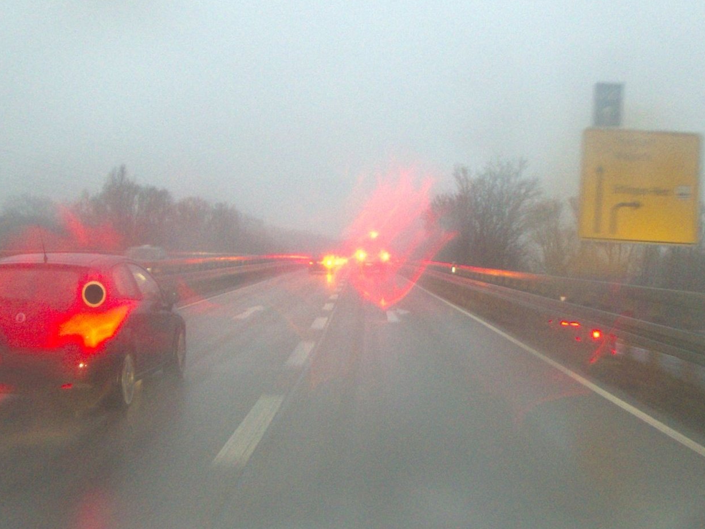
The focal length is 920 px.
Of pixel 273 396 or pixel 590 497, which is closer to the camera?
pixel 590 497

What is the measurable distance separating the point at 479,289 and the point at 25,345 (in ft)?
43.3

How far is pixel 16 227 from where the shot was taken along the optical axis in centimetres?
735

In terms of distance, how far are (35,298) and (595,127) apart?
1403 cm

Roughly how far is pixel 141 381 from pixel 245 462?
108 inches

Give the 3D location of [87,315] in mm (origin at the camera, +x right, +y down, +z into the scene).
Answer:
(-2109, 386, 7521)

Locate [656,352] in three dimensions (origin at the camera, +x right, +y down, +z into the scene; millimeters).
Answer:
(4130, 1143, 12358)

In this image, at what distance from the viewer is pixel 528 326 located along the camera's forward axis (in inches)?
754

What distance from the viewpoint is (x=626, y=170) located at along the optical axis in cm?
1878

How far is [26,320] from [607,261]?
14040 millimetres

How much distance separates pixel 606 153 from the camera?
61.7 feet

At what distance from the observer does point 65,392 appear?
24.1 ft

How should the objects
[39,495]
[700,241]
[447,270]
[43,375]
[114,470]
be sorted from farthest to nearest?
[447,270] → [700,241] → [43,375] → [114,470] → [39,495]

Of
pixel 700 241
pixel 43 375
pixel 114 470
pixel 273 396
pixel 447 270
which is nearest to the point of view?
pixel 114 470

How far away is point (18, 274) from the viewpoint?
733 cm

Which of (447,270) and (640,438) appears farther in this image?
(447,270)

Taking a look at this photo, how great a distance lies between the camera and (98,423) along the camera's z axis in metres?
7.43

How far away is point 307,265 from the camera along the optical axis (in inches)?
2485

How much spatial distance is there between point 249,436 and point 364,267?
5982 centimetres

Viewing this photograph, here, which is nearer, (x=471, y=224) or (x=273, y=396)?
(x=273, y=396)

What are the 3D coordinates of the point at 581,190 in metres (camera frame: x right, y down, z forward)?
(4.75, -1.46, 18.91)

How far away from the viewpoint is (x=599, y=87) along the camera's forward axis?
62.0 feet

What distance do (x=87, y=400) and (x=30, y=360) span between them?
725 millimetres
